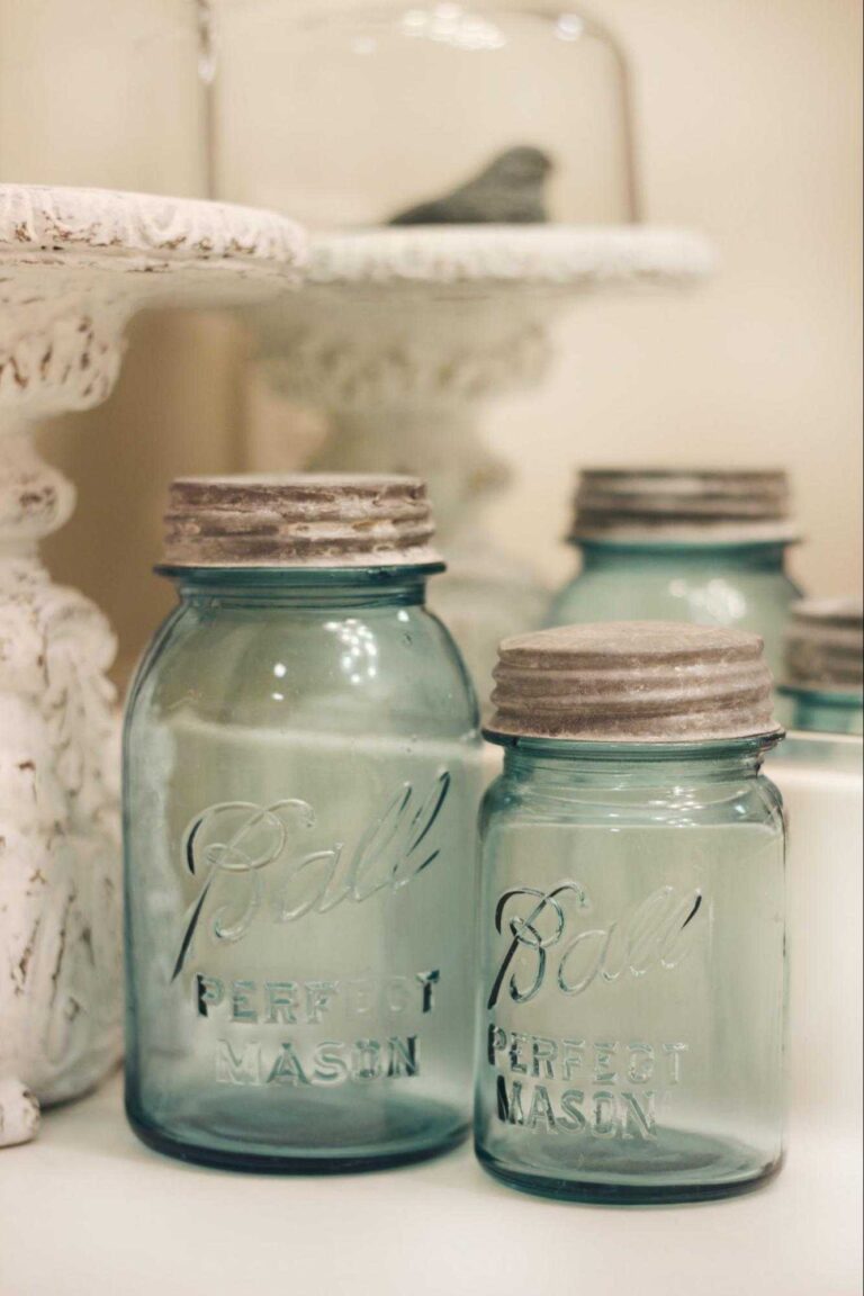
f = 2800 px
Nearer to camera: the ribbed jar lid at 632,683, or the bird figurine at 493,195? That would be the ribbed jar lid.
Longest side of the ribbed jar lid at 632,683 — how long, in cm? Roughly 7.6cm.
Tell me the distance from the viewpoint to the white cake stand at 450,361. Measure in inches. Looks like 40.3in.
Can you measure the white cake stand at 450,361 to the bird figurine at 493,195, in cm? Around 7.7cm.
